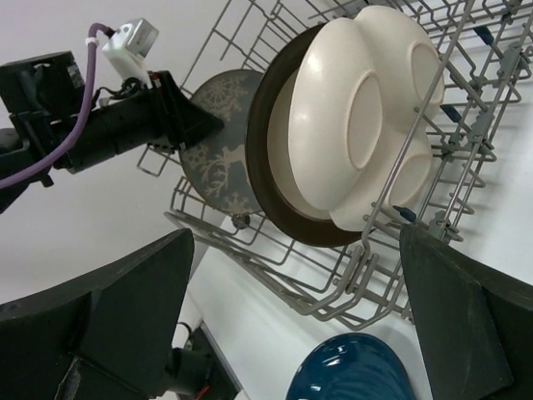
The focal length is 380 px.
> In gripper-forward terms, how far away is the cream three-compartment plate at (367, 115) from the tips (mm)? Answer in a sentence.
The cream three-compartment plate at (367, 115) lies ahead of the gripper tips, along the gripper axis, by 156 mm.
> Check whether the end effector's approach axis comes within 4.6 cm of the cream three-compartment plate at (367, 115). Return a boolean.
False
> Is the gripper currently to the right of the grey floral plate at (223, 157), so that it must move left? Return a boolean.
True
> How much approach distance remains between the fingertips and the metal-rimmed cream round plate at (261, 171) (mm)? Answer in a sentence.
Measured along the approach axis, the fingertips are short of the metal-rimmed cream round plate at (261, 171) by 142 mm.
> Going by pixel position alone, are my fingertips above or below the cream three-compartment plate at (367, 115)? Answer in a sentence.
The fingertips appear below the cream three-compartment plate at (367, 115) in the photo.
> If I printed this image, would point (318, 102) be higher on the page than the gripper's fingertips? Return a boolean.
True.
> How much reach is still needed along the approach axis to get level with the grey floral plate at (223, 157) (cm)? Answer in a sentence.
The remaining forward travel before the fingers are even with the grey floral plate at (223, 157) is 28 cm.
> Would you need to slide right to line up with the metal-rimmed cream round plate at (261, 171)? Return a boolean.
False
